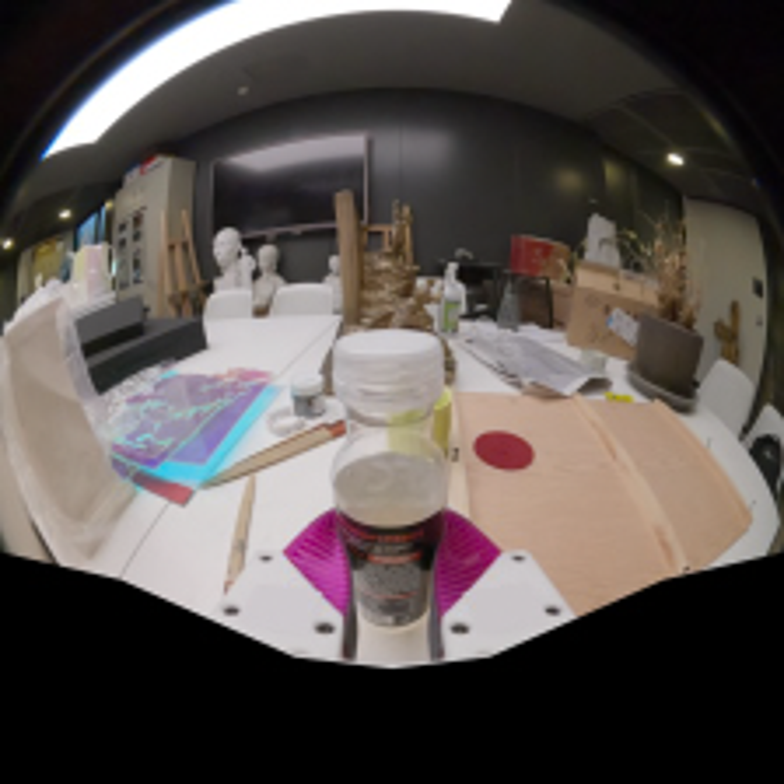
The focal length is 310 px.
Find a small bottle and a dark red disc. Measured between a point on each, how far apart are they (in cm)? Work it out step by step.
Small bottle: pixel (390, 470), depth ≈ 9.5 cm
Dark red disc: pixel (498, 449), depth ≈ 41.7 cm
Gap in the image plane ≈ 16.3 cm
Depth gap = 41.7 - 9.5 = 32.2 cm
Distance = √(gap in the image plane² + depth gap²) = √(16.3² + 32.2²) = 36.1 cm
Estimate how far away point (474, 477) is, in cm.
36.9
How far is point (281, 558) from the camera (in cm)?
9.1
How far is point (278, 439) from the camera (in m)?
0.441
